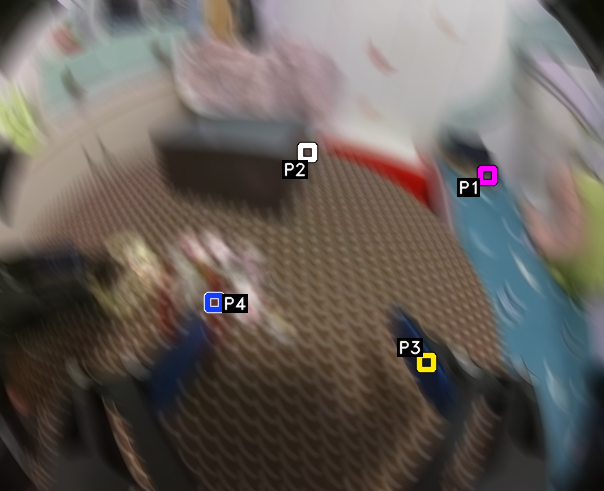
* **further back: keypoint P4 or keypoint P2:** keypoint P2
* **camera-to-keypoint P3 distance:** 73 mm
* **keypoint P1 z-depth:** 935 mm
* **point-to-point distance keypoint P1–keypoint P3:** 1419 mm
